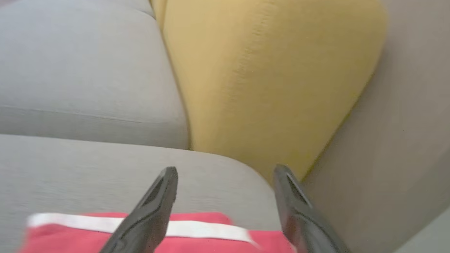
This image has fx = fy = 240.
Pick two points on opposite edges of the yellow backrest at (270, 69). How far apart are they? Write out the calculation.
Actual span ≈ 46.7 cm
Edges: (174, 69), (372, 69)
Span in the image = 372 - 174 = 198 px
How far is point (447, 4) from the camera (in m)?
0.36
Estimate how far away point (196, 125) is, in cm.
50.8
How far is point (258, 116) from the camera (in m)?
0.46
